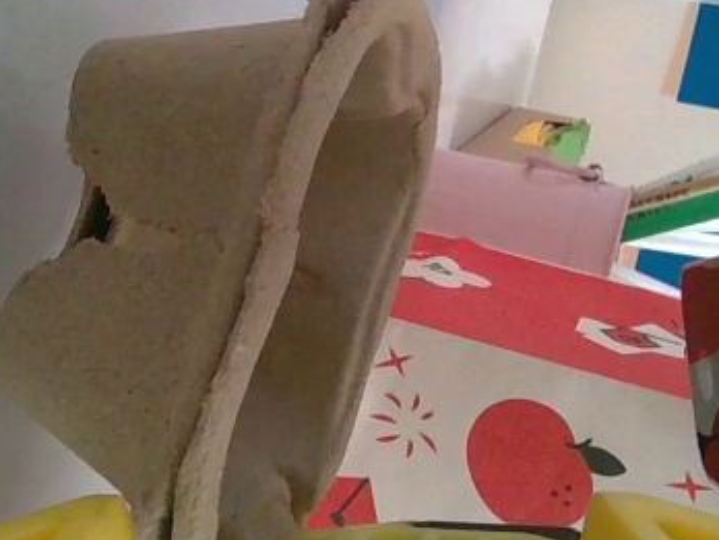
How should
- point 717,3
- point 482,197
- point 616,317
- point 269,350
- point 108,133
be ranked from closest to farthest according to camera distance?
point 108,133 → point 269,350 → point 616,317 → point 482,197 → point 717,3

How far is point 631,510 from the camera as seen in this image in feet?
0.281

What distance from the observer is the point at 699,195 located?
1.139 feet

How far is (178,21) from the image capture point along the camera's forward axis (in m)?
0.206

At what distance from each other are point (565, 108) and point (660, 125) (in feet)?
0.298

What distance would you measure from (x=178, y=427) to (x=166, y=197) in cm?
3.3

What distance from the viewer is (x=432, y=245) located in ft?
1.078

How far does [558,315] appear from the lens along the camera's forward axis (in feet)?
0.895

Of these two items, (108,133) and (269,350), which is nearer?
(108,133)

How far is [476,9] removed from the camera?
0.490 meters

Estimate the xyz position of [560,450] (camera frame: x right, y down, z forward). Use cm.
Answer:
(5.7, 5.0, 23.2)

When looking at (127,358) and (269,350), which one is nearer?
(127,358)

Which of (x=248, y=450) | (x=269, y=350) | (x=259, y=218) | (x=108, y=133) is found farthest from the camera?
(x=269, y=350)

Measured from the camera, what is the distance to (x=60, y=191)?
17.9 centimetres

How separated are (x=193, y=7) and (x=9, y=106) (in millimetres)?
68

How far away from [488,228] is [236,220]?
266mm

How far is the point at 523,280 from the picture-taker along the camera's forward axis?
305 mm

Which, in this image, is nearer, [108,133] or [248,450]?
[108,133]

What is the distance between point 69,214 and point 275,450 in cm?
7.1

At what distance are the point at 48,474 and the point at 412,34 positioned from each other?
14.2cm

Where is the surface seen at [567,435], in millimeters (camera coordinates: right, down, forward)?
(58, 46, 231)

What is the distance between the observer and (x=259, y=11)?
24.4 centimetres

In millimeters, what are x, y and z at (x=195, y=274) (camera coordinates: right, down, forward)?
(-21, 0, 106)
